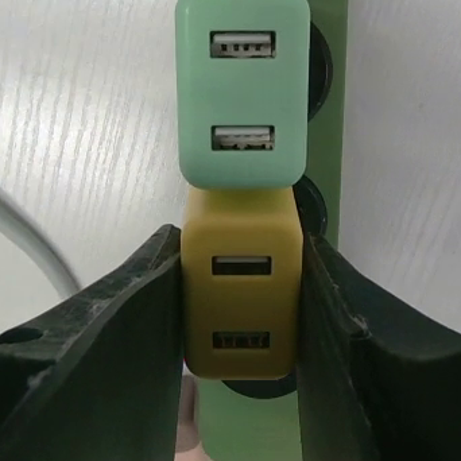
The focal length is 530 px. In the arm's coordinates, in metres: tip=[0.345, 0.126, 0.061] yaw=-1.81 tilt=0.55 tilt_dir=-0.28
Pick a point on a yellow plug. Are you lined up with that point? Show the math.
Yellow plug: at (243, 239)
Where the gripper would land: (241, 240)
Error right in the picture ~ 0.001 m
Error up in the picture ~ 0.018 m
Picture right, in the arm's axes = (cos(yaw), sin(yaw)) = (cos(-1.81), sin(-1.81)) = (-0.237, -0.972)
Picture up, in the arm's axes = (-sin(yaw), cos(yaw)) = (0.972, -0.237)
Move = error right * picture right + error up * picture up = 0.001 * (-0.237, -0.972) + 0.018 * (0.972, -0.237) = (0.017, -0.005) m
Goal = tip + move = (0.345, 0.126) + (0.017, -0.005) = (0.362, 0.121) m
Length of the move = sqrt(0.017**2 + (-0.005)**2) = 0.018 m
Lined up (within 0.02 m)? 0.018 < 0.02, so yes
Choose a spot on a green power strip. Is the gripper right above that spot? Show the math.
Green power strip: at (246, 430)
Where the gripper would land: (241, 240)
Error right in the picture ~ 0.002 m
Error up in the picture ~ -0.078 m
Picture right, in the arm's axes = (cos(yaw), sin(yaw)) = (cos(-1.81), sin(-1.81)) = (-0.237, -0.972)
Picture up, in the arm's axes = (-sin(yaw), cos(yaw)) = (0.972, -0.237)
Move = error right * picture right + error up * picture up = 0.002 * (-0.237, -0.972) + (-0.078) * (0.972, -0.237) = (-0.076, 0.017) m
Goal = tip + move = (0.345, 0.126) + (-0.076, 0.017) = (0.269, 0.143) m
Length of the move = sqrt((-0.076)**2 + 0.017**2) = 0.078 m
Lined up (within 0.02 m)? 0.078 >= 0.02, so no
